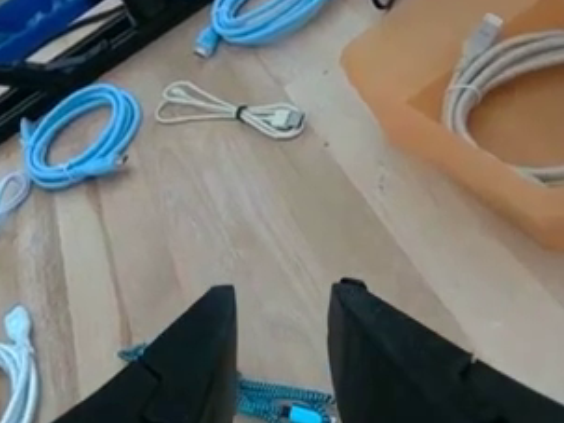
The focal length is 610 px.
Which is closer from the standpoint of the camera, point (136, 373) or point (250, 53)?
point (136, 373)

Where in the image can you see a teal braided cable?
(263,405)

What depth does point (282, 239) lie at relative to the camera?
0.42 m

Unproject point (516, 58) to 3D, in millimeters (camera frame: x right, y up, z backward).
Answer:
(152, 100, -410)

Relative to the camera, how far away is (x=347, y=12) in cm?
55.0

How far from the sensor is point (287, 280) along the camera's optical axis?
397mm

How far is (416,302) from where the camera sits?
35.0 cm

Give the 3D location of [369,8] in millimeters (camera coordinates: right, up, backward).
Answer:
(75, 179, -539)

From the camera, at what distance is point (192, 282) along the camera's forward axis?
16.88 inches

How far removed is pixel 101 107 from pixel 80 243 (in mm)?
186

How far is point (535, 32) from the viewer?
41.3 cm

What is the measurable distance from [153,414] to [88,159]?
52.8 cm

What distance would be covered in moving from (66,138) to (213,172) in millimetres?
217

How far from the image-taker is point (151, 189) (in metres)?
0.51

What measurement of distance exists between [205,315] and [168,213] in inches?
15.91

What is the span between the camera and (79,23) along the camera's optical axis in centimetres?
77.2

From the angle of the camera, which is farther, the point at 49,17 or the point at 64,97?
the point at 49,17
